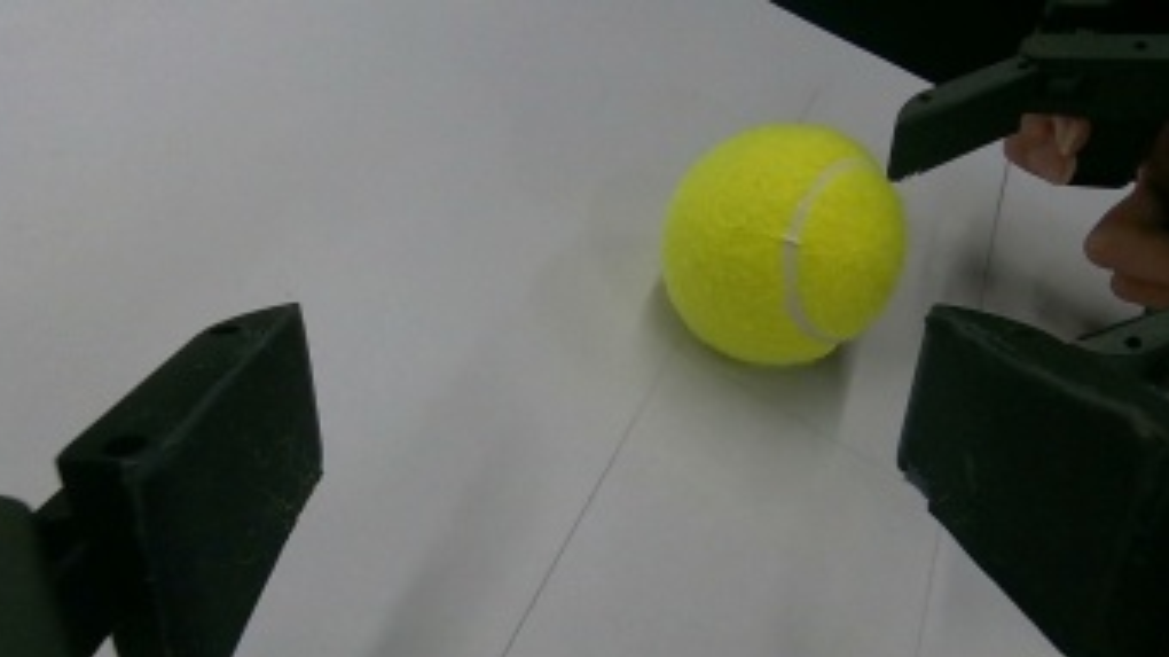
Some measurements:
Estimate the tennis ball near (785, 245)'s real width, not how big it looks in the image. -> 6.1 centimeters
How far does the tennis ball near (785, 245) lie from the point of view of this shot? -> 18.3 centimeters
